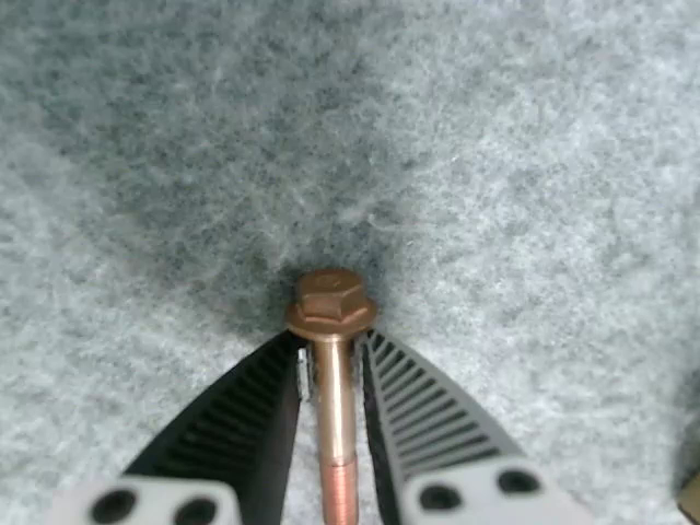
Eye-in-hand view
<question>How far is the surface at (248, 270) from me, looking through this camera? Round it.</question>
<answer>~4 in</answer>
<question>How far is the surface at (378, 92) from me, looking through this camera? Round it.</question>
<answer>~4 in</answer>
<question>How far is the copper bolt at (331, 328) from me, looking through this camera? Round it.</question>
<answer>~4 in</answer>
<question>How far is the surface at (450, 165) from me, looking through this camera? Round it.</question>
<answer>~4 in</answer>
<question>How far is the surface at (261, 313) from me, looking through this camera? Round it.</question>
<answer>~5 in</answer>
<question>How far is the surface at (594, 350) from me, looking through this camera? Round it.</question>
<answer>~5 in</answer>
